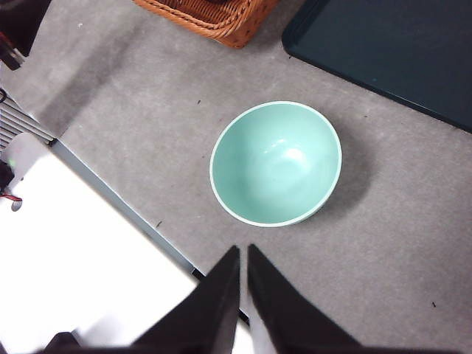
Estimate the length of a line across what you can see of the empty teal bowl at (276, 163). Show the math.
True span ≈ 11.3 cm
Edge pixels: (209, 164), (341, 164)
Span in the image = 341 - 209 = 132 px
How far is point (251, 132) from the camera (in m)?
0.328
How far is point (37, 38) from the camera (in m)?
0.575
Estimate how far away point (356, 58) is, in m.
0.359
